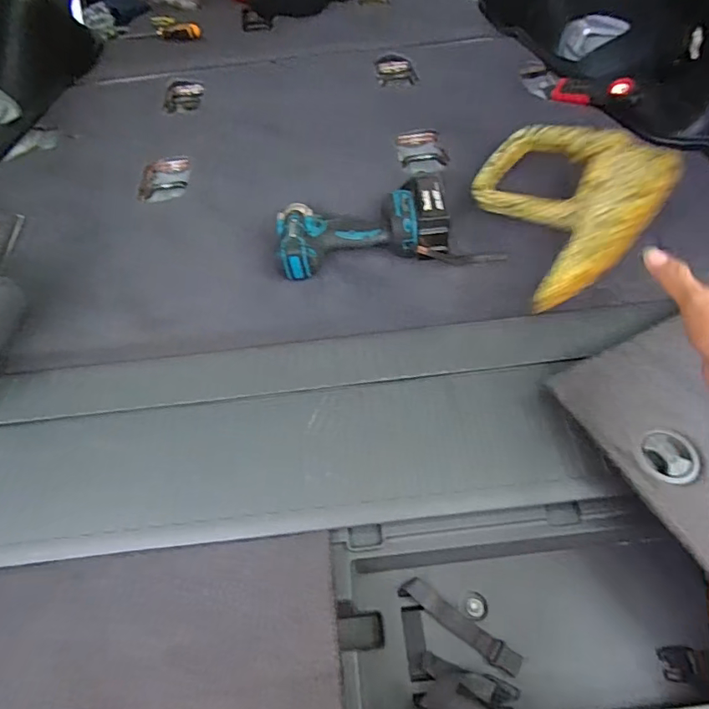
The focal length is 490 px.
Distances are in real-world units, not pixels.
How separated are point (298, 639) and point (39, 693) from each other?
0.753 feet

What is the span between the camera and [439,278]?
69.2 centimetres

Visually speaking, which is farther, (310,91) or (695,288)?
(310,91)

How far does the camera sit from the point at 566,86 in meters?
0.921

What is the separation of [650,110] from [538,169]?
25.9 cm

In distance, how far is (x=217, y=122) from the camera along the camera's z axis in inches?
39.76

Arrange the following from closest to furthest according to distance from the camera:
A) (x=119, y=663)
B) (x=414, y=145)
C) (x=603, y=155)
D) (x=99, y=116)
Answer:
(x=119, y=663), (x=603, y=155), (x=414, y=145), (x=99, y=116)

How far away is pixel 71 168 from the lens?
907mm

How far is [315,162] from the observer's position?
2.973 ft

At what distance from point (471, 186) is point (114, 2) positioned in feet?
4.191

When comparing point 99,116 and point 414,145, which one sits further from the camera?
point 99,116

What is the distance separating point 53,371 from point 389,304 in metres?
0.458

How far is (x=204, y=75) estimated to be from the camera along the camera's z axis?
1.109 metres

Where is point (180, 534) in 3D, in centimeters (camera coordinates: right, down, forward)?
(-18.4, 19.0, 51.4)

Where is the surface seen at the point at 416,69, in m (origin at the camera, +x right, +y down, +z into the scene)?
(0.136, -0.621, 1.064)

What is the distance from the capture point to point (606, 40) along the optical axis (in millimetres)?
919

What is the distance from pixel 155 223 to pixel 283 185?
227mm

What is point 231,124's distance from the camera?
100.4 cm

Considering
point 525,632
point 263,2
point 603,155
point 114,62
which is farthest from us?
point 263,2

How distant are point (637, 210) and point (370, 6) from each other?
111.6cm

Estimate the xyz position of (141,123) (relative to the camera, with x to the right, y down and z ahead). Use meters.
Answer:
(-0.440, -0.478, 1.008)

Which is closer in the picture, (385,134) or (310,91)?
(385,134)

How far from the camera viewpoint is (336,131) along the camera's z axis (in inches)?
38.28
